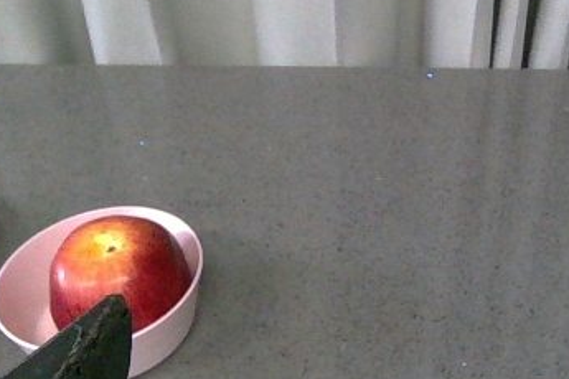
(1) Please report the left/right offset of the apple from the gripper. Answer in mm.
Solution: left: 137 millimetres
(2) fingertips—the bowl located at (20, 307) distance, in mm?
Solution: 358 millimetres
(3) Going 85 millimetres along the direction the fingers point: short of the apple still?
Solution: yep
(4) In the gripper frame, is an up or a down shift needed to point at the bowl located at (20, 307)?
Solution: down
